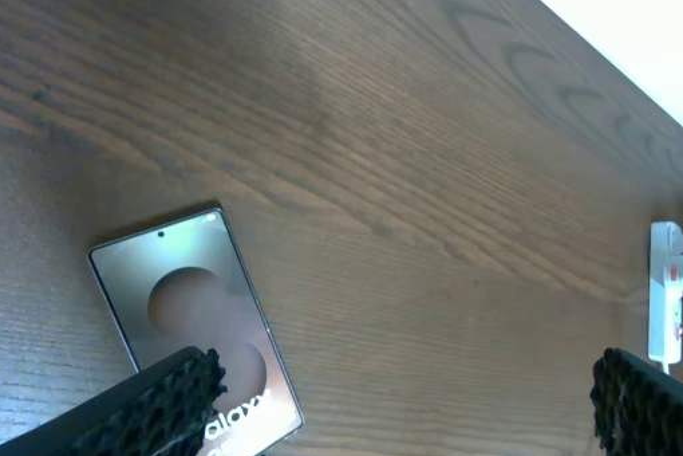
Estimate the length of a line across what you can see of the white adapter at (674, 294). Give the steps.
True span ≈ 20.5 cm
Edge pixels: (673, 362), (676, 224)
Span in the image = √((676 - 673)² + (362 - 224)²) = 138 px
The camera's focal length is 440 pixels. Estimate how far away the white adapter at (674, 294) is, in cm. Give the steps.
Depth = focal length × true span / span in the image = 440 × 20.5 / 138 = 65.4 cm
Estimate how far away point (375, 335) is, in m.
0.359
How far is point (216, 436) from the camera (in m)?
0.268
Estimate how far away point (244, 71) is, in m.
0.315
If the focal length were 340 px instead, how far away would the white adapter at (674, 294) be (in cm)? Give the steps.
Depth = focal length × true span / span in the image = 340 × 20.5 / 138 = 50.5 cm
